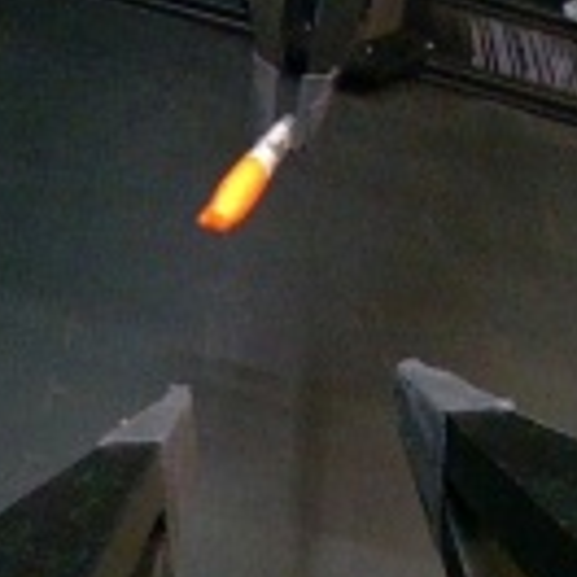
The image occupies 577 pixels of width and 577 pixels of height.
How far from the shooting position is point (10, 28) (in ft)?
2.073

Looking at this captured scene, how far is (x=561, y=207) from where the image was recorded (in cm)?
62.2

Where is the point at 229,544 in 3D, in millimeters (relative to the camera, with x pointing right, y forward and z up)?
(-33, 377, -106)

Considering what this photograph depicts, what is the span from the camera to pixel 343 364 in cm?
46.6

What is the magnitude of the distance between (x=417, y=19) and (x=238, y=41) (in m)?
0.230

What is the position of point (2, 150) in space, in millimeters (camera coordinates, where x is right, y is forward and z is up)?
(-224, 530, 81)

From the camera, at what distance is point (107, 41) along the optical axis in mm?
645

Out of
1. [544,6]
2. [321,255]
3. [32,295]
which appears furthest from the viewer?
[544,6]

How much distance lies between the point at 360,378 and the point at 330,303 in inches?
2.15

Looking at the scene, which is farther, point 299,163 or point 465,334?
point 299,163

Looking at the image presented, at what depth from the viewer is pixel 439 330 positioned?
0.502 metres

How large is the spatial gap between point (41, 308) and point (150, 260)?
8.1 cm

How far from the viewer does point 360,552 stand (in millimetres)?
387

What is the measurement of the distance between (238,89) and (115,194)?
0.165 meters

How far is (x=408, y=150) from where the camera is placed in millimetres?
631

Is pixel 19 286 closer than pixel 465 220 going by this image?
Yes

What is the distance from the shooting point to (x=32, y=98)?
575 millimetres

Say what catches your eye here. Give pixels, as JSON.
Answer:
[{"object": "cap", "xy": [242, 181]}]
